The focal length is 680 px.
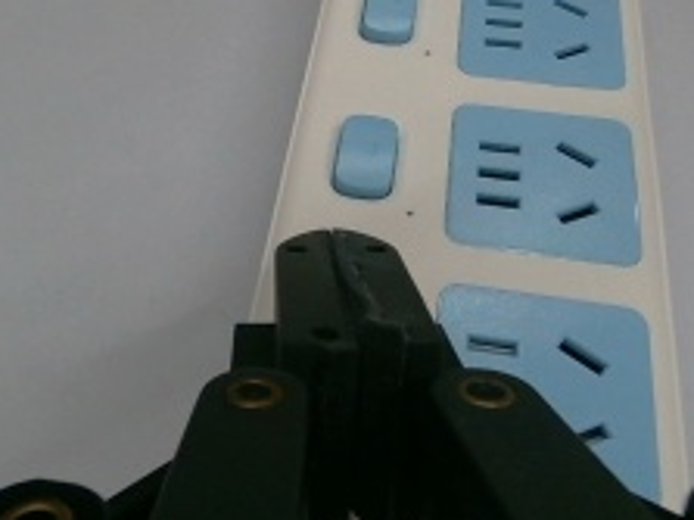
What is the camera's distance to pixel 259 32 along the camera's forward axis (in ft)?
0.630

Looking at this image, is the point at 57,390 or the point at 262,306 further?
the point at 57,390

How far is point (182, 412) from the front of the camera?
135mm

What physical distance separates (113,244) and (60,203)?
0.019m

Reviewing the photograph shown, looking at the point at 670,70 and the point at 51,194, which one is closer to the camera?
the point at 51,194

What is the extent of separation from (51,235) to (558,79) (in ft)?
0.387

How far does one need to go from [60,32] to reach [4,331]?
0.311ft

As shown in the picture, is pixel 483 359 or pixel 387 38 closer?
pixel 483 359

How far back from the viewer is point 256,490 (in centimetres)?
5.9

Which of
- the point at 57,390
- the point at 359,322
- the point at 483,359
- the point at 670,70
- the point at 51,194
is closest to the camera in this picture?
the point at 359,322

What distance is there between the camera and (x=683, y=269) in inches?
6.19

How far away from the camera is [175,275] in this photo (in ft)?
0.495

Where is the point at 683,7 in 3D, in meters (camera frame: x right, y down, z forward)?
(0.094, -0.071, 0.202)

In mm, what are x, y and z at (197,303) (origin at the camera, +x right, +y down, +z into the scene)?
(-33, 10, 148)

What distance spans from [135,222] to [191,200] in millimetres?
14

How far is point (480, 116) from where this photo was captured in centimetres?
13.9

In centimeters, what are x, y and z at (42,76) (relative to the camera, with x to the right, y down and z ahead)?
(-8.5, -5.1, 18.1)

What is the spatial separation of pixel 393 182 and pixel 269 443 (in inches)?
2.96

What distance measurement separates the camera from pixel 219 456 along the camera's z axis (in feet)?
0.204

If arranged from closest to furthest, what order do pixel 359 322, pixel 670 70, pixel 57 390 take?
1. pixel 359 322
2. pixel 57 390
3. pixel 670 70

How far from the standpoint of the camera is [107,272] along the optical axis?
151mm

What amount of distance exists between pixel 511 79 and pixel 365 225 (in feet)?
0.156

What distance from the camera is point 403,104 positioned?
0.461 ft
